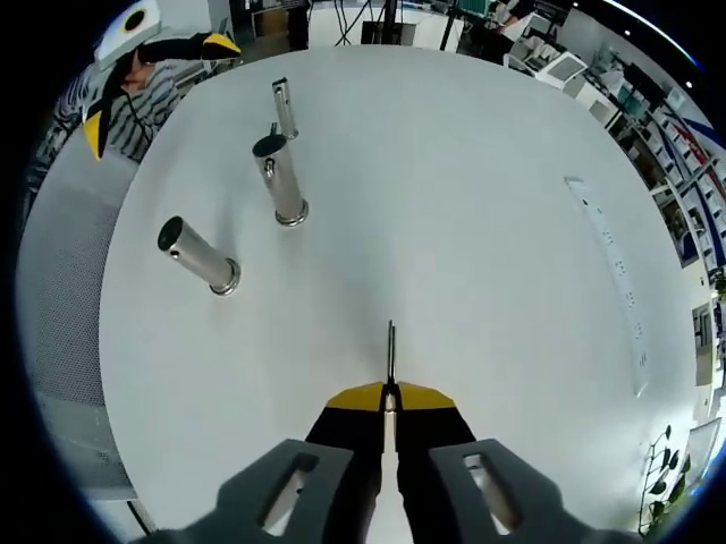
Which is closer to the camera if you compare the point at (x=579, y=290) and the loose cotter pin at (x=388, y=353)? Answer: the loose cotter pin at (x=388, y=353)
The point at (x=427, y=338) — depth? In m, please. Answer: ~0.144 metres
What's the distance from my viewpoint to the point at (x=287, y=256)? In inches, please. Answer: ~6.1 inches
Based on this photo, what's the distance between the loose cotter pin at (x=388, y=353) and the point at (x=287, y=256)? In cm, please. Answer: ~9.1 centimetres
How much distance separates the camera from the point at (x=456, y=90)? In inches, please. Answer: ~10.6 inches
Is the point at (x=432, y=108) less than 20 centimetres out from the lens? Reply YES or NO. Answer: NO
